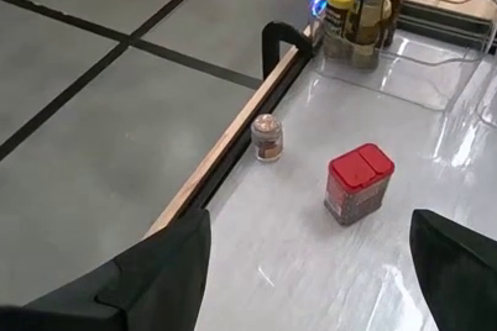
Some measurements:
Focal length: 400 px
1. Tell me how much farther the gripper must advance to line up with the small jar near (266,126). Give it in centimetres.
39.9
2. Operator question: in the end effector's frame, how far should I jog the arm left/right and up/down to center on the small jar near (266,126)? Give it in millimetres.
left by 27, down by 79
